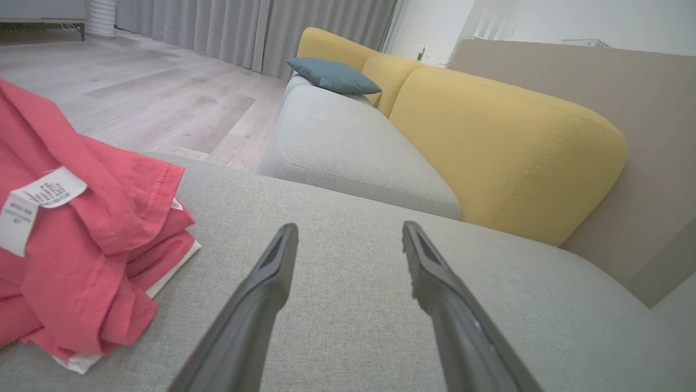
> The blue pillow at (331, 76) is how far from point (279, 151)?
1.116m
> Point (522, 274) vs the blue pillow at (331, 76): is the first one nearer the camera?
yes
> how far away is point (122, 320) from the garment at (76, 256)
0.048m
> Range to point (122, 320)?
0.161m
